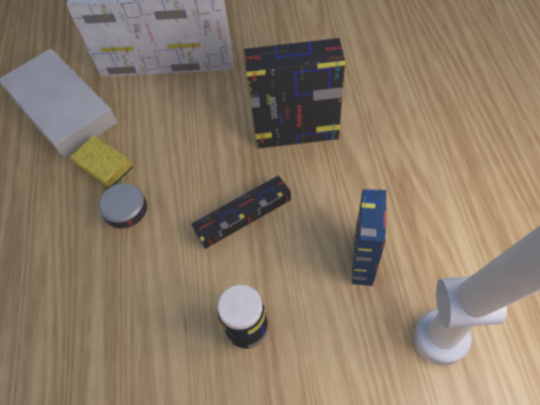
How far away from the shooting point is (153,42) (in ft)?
3.64

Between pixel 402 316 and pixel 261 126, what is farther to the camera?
pixel 261 126

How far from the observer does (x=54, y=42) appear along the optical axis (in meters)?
1.26

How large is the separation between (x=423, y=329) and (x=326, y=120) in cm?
42.4

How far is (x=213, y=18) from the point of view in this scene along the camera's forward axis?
1056mm

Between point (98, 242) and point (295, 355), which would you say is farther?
point (98, 242)

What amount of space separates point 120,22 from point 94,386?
2.279ft

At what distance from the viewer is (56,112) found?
108.8cm

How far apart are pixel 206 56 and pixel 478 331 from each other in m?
0.77

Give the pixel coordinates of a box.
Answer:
(58, 102)

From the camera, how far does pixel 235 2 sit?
129.5 centimetres

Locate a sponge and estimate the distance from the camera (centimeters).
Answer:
(101, 162), 103.5 centimeters

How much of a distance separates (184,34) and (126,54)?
14.3cm

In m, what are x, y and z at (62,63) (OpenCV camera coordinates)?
(-0.455, -0.305, 1.159)

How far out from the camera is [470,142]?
3.412 feet

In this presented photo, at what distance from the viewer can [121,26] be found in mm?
1071

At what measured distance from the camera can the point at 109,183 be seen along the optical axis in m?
1.02

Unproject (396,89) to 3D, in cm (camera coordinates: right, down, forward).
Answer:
(27.3, -24.2, 112.0)

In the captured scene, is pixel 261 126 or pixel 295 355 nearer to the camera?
pixel 295 355
